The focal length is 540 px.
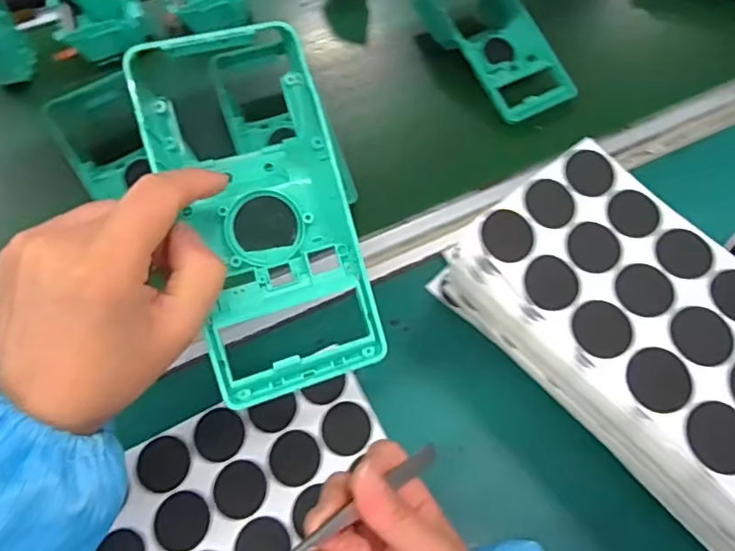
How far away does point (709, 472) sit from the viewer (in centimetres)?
25.7

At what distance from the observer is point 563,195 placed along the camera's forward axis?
0.332m

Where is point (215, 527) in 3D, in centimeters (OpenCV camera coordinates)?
(-9.1, 15.3, 35.0)

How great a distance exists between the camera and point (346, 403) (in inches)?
14.91

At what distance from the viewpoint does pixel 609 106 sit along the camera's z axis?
0.773 m

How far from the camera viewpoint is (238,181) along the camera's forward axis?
28.6 cm

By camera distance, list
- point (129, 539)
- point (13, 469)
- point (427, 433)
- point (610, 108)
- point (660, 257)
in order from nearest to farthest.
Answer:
point (13, 469) < point (660, 257) < point (129, 539) < point (427, 433) < point (610, 108)

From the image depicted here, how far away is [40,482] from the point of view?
7.83 inches

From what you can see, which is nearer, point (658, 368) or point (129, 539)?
point (658, 368)

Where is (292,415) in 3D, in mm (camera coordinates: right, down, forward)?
(-49, 93, 378)

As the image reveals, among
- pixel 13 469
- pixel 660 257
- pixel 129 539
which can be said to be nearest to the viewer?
pixel 13 469

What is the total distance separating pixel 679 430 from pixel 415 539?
0.141m

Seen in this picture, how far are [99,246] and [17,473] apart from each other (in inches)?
3.18

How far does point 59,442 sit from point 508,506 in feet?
0.922

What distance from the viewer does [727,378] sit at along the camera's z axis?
0.909 feet

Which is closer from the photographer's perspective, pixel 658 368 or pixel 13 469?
pixel 13 469

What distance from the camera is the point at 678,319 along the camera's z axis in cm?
29.3

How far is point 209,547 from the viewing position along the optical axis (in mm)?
345

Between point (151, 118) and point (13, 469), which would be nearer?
point (13, 469)

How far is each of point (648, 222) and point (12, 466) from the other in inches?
13.19

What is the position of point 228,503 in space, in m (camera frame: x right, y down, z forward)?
(-0.085, 0.141, 0.356)

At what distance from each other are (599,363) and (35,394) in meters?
0.257

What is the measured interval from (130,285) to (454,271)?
194 mm
